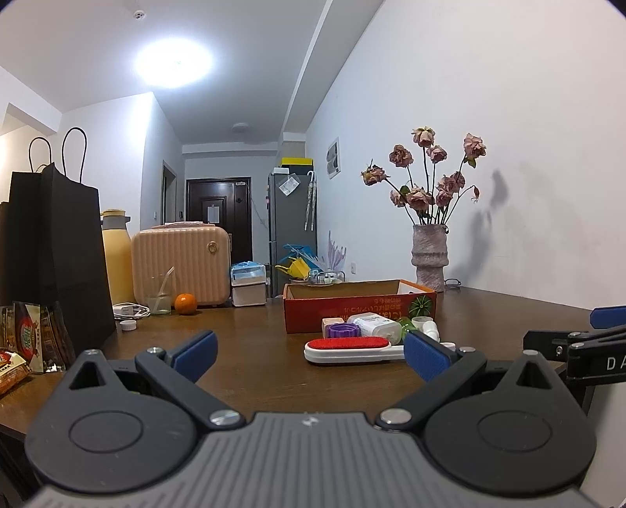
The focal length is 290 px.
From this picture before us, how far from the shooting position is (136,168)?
8.467 feet

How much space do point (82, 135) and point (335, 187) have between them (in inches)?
119.07

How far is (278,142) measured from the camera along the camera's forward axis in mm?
4600

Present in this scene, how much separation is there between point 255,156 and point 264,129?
836 millimetres

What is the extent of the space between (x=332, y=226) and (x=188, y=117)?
2571 millimetres

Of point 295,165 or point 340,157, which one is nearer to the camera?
point 340,157

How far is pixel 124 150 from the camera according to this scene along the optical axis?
99.62 inches

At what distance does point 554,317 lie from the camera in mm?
506

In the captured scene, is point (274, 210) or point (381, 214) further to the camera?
point (274, 210)

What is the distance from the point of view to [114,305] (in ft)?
2.358

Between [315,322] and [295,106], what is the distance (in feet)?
10.672

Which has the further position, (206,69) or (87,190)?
(206,69)

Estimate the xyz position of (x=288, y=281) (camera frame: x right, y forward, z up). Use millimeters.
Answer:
(-269, 3391, -243)

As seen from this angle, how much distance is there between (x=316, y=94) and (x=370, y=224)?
1.826 meters

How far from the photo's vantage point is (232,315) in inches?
28.93

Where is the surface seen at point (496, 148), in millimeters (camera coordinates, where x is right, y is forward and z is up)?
(648, 825, 394)

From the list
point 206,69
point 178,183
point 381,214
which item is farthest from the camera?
point 178,183

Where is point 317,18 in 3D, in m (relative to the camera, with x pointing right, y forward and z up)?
(0.043, 1.727, 1.921)

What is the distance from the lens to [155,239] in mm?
753

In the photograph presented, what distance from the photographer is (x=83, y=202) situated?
0.441m

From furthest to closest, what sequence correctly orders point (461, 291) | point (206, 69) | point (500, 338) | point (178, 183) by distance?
point (178, 183) → point (206, 69) → point (461, 291) → point (500, 338)

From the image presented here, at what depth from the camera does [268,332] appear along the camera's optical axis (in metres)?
0.584

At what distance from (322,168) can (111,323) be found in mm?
2927
